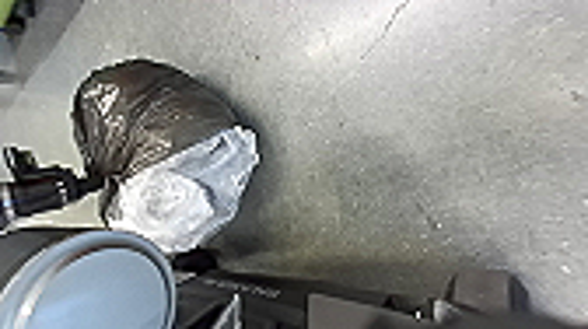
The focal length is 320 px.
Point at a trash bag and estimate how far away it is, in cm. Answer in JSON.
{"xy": [166, 145], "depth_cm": 46.7}
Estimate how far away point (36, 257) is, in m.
0.220
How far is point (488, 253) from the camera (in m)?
0.405
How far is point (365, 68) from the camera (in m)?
0.466
